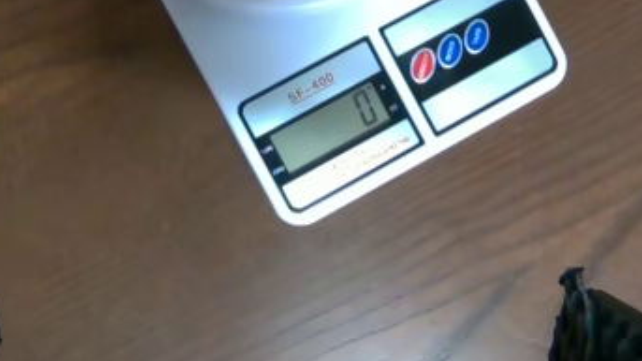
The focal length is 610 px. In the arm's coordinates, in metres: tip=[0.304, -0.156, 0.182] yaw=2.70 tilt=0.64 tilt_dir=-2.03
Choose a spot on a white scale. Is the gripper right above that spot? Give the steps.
White scale: at (362, 75)
Spot straight below the gripper: (271, 255)
Error right in the picture ≈ 0.040 m
Error up in the picture ≈ 0.080 m
Picture right, in the arm's axes = (cos(yaw), sin(yaw)) = (cos(2.70), sin(2.70)) = (-0.904, 0.427)
Picture up, in the arm's axes = (-sin(yaw), cos(yaw)) = (-0.427, -0.904)
Move = error right × picture right + error up × picture up = 0.040 × (-0.904, 0.427) + 0.080 × (-0.427, -0.904) = (-0.070, -0.055) m
New position = tip + move = (0.304, -0.156) + (-0.070, -0.055) = (0.234, -0.211) m
Length of the move = √((-0.070)² + (-0.055)²) = 0.089 m
Lined up (within 0.02 m)? 0.089 ≥ 0.02, so no
